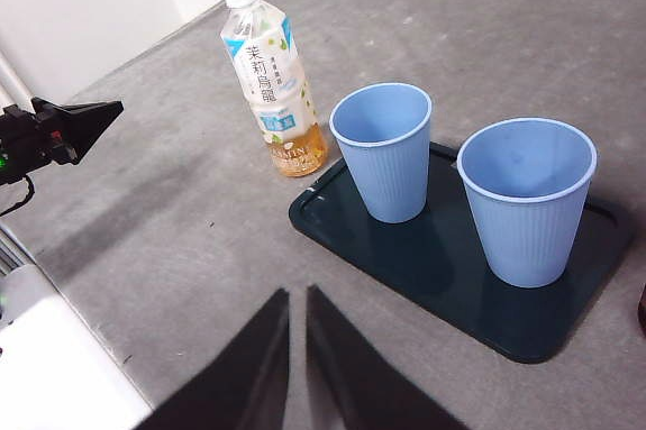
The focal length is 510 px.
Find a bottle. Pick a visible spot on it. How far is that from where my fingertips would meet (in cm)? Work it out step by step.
Where the fingertips would meet: at (299, 303), depth: about 12.3 cm
Bottle: at (257, 37), depth: about 42.4 cm
Forward = object depth - fingertip depth = 42.4 - 12.3 = 30.1 cm
Right of the fingertips: about -3.2 cm
Down from the fingertips: about -15.1 cm
Straight-line distance = sqrt(forward^2 + right^2 + down^2) = sqrt(30.1^2 + (-3.2)^2 + (-15.1)^2) = 33.8 cm
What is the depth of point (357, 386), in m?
0.078
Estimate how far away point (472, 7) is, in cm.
69.9
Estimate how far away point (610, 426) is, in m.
0.306
